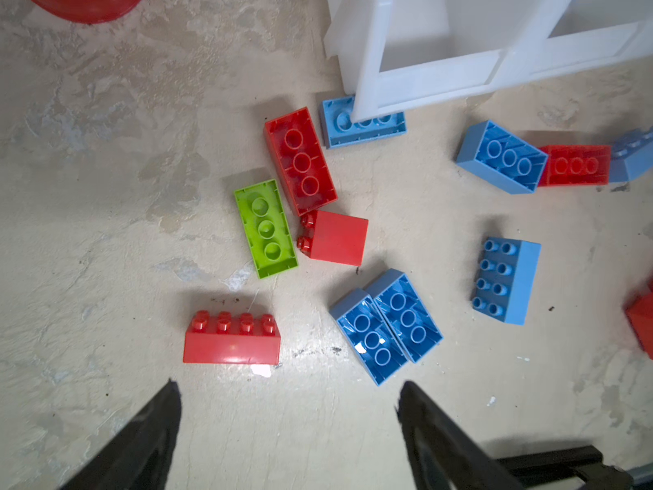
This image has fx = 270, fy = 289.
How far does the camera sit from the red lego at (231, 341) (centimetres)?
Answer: approx. 17.8 centimetres
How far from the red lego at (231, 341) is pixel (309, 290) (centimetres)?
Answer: approx. 7.3 centimetres
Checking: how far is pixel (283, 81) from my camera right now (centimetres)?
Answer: approx. 20.0 centimetres
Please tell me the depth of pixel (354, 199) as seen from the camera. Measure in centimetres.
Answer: approx. 22.8 centimetres
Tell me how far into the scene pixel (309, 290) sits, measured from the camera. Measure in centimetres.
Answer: approx. 22.5 centimetres
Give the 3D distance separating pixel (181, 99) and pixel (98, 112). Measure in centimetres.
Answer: approx. 5.5 centimetres
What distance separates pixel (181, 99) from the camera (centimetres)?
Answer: approx. 18.0 centimetres
